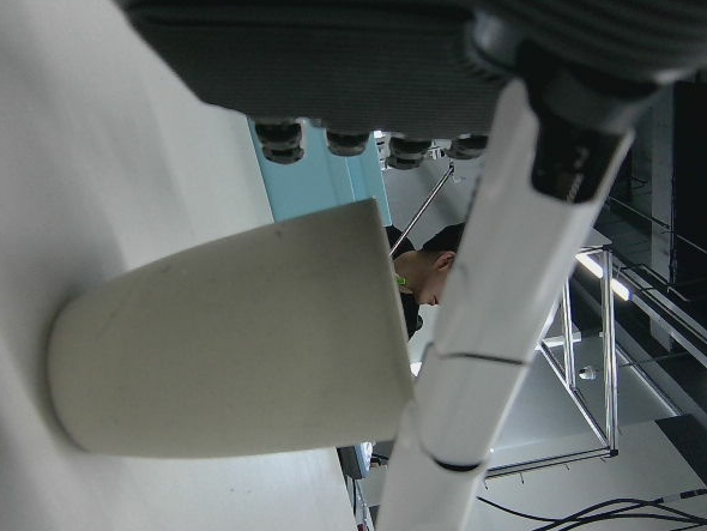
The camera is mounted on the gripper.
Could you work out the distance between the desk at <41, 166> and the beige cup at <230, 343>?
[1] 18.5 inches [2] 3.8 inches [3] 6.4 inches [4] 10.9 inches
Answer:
2
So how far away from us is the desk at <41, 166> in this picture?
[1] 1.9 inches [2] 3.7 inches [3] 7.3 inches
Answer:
3
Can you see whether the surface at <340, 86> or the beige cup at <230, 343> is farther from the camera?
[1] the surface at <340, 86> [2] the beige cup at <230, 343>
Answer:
2
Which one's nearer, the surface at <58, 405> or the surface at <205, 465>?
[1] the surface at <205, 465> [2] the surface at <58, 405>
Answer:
2
